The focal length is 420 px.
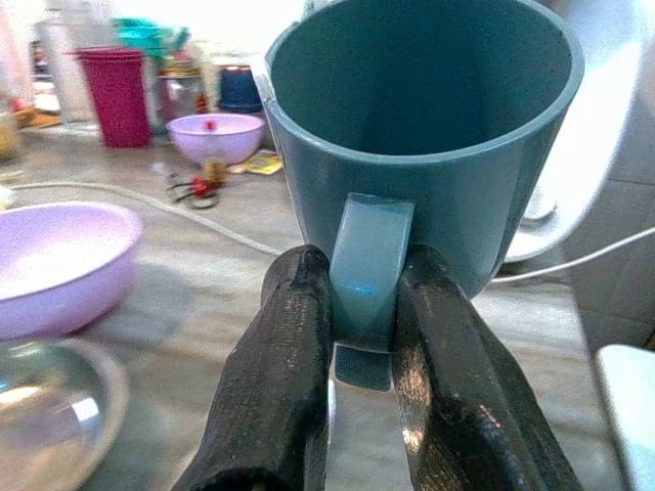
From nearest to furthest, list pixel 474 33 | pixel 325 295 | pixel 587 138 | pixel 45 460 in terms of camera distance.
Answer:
pixel 325 295 < pixel 474 33 < pixel 45 460 < pixel 587 138

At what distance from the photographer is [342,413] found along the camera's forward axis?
237 millimetres

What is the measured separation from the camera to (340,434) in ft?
0.740

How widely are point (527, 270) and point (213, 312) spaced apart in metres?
0.268

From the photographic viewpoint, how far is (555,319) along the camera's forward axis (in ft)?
1.024

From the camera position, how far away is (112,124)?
2.339 ft

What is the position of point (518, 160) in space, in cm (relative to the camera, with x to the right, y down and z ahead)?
(4.0, -1.7, 8.5)

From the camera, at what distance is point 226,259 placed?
38.7cm

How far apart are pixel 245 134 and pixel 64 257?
1.045ft

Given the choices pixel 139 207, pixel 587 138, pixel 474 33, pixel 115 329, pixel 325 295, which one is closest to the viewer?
pixel 325 295

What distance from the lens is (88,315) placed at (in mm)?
281

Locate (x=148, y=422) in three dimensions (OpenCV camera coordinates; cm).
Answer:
(-9.8, 10.1, 22.7)

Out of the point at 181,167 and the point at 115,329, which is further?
the point at 181,167

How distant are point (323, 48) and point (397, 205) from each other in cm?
6.7

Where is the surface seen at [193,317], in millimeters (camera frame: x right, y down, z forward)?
(-100, 58, 312)

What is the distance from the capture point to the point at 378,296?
0.082m

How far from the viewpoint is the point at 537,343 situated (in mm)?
290

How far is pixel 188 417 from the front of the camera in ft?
0.758

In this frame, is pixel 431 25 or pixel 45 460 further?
pixel 45 460

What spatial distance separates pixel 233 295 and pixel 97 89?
1.818ft

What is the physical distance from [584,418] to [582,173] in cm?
19.5

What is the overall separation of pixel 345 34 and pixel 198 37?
2.288ft

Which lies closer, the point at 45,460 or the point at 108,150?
the point at 45,460
